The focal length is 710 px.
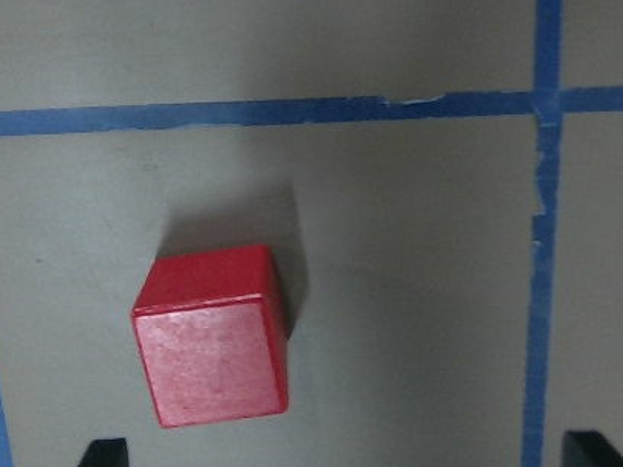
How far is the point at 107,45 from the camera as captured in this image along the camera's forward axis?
263mm

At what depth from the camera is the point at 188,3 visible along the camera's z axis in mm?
259

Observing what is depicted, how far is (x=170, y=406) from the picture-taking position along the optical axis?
0.260 m

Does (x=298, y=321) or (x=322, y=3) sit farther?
(x=298, y=321)

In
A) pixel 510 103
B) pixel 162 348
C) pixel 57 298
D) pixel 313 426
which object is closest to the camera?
pixel 162 348

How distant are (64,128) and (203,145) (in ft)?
0.180

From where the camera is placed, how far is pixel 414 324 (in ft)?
1.007

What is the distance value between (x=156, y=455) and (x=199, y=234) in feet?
0.360

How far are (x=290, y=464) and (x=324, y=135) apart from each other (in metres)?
0.155

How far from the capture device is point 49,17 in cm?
25.9

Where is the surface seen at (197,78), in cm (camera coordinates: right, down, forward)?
(-4.4, -6.0, 26.8)

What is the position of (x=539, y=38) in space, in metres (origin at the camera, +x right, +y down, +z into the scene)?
(0.086, -0.074, 0.268)

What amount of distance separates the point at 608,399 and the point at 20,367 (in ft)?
0.851

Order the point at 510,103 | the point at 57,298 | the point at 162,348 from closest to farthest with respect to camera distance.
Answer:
the point at 162,348 → the point at 510,103 → the point at 57,298

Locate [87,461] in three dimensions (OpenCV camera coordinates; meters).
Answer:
(-0.042, 0.043, 0.135)

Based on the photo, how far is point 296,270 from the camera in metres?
0.298

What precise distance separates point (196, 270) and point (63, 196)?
6.4 cm

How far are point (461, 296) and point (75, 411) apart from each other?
0.177m

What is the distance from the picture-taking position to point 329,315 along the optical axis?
1.001 ft

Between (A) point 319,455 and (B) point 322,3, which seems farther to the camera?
(A) point 319,455

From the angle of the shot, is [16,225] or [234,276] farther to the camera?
[16,225]

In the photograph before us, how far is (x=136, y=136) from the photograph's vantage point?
275 millimetres

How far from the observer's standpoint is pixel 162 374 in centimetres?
25.6
